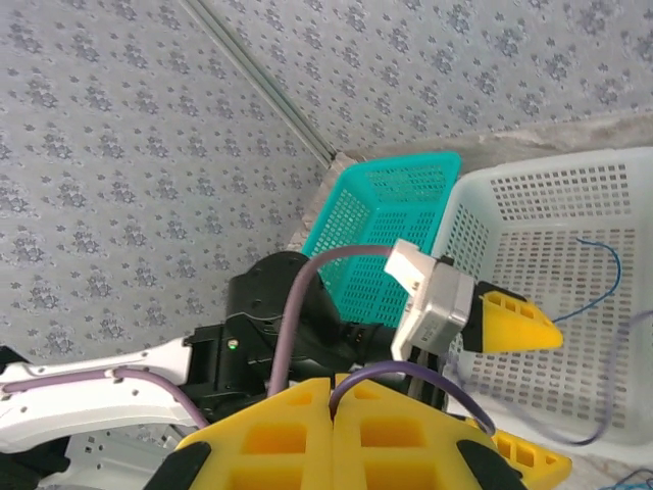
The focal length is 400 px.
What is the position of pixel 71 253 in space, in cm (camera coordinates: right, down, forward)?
(-46.2, 1.5, 71.2)

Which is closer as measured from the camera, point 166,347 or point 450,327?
point 450,327

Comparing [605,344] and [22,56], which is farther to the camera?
[22,56]

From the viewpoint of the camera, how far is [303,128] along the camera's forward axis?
104.0 cm

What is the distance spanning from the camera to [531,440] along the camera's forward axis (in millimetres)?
457

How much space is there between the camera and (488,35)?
627 millimetres

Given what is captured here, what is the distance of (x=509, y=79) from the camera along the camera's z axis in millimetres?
676

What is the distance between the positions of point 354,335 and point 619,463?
0.332m

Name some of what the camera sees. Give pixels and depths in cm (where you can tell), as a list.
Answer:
- thin blue wire (619, 268)
- white basket (531, 214): 58.9 cm
- thin dark purple wire (442, 379)

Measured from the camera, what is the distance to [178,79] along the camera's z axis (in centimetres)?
82.4

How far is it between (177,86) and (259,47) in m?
0.204

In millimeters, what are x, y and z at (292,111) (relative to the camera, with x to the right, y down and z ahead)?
(-90, -338, 1006)

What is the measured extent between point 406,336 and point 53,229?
0.699 metres

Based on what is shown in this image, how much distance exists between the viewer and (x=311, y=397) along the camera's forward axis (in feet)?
0.265

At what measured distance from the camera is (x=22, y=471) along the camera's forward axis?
0.360 m

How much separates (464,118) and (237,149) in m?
0.507

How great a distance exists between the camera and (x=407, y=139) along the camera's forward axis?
927 mm

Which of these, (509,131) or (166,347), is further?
(509,131)
